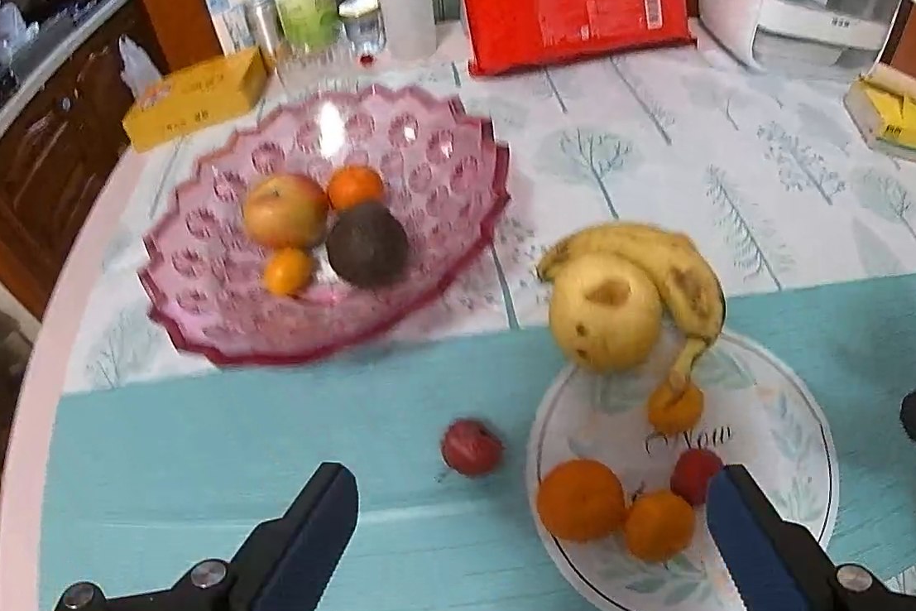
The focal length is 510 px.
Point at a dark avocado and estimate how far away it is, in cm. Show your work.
Position in the image: (365, 243)
Opposite edges: (328, 262), (404, 231)
Size in the image = √((404 - 328)² + (262 - 231)²) = 82 px
True size ≈ 5.4 cm
Depth = focal length · true size / size in the image = 510 · 5.4 / 82 = 33.6 cm
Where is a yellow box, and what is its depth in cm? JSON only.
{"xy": [204, 93], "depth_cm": 45.8}
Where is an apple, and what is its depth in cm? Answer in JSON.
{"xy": [287, 209], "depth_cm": 32.9}
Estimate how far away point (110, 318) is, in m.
0.35
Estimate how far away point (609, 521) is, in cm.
24.7
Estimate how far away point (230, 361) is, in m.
0.25
